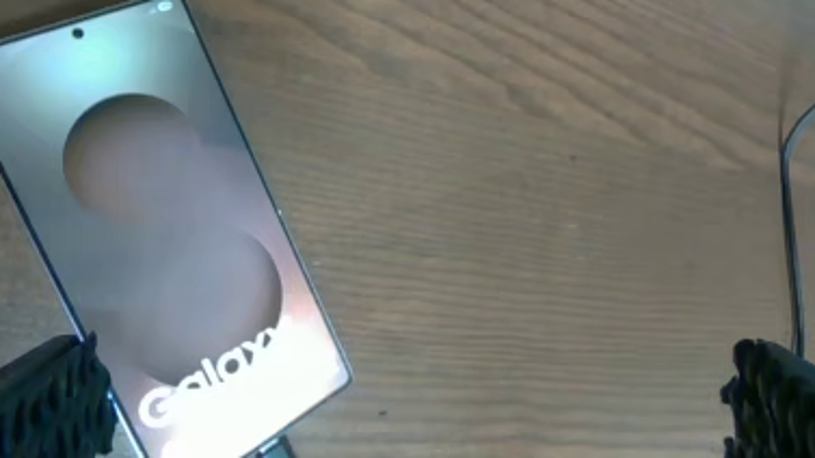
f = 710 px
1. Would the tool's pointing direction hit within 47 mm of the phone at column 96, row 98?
No.
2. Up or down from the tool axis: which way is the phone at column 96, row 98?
Down.
